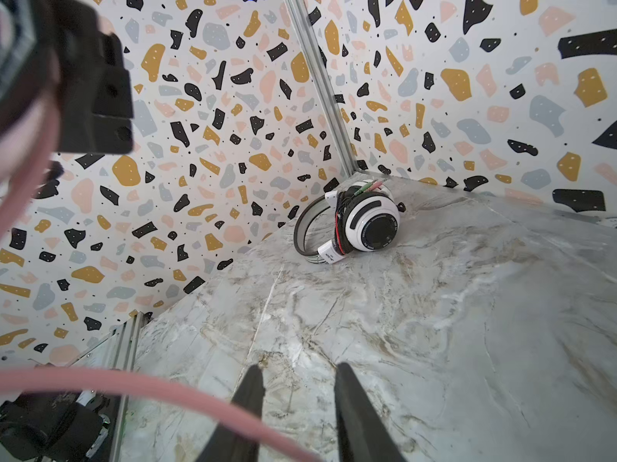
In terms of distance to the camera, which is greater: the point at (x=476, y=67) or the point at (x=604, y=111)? point at (x=476, y=67)
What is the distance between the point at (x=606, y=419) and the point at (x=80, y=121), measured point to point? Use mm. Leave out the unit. 404
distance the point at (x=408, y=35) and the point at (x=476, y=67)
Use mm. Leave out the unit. 134
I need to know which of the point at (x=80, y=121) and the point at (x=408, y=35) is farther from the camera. point at (x=408, y=35)
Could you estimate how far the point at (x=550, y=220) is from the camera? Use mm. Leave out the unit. 389
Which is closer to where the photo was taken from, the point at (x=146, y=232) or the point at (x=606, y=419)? point at (x=606, y=419)
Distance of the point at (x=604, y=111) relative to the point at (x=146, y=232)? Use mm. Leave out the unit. 842
